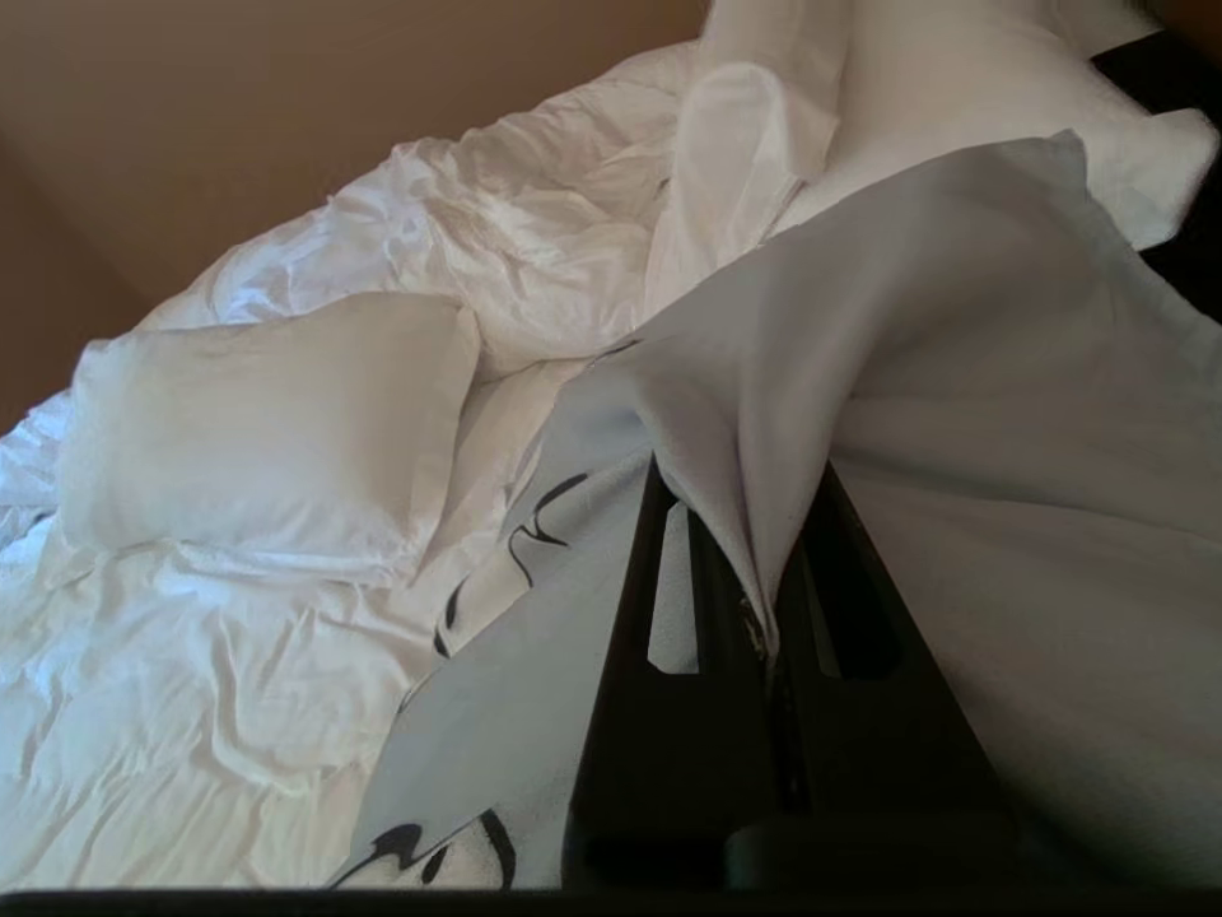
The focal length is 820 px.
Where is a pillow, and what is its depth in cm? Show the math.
Location: (260, 441)
Edges: (253, 553), (278, 321)
Size in pixels = sqrt((278 - 253)^2 + (553 - 321)^2) = 233 px
Physical size ≈ 32.5 cm
Distance from the camera = focal length * physical size / size in pixels = 820 * 32.5 / 233 = 114.4 cm
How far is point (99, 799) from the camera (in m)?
0.892
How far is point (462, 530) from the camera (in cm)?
97.8
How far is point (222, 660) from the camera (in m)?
0.981
